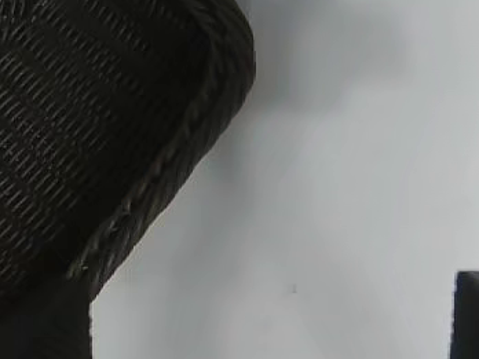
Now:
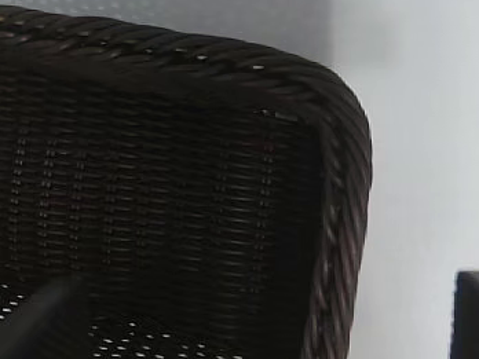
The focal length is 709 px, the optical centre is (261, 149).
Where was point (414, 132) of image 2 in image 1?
[437, 153]
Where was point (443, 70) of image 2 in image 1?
[466, 91]
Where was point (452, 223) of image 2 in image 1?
[476, 245]
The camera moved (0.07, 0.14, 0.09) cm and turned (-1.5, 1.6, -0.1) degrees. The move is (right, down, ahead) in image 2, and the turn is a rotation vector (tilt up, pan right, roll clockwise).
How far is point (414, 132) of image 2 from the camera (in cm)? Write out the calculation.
In image 1: (437, 153)
Lens distortion: small
Corrected for the turn = (437, 153) rotated by (1.5, -1.6, 0.1) degrees = (416, 135)
Shift in y = 135 - 132 = 3 px, too small to triangulate
Depth ≈ 32.1 cm
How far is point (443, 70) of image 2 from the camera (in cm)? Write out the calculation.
In image 1: (466, 91)
Lens distortion: small
Corrected for the turn = (466, 91) rotated by (1.5, -1.6, 0.1) degrees = (445, 73)
Shift in y = 73 - 70 = 3 px, too small to triangulate
Depth ≈ 31.6 cm
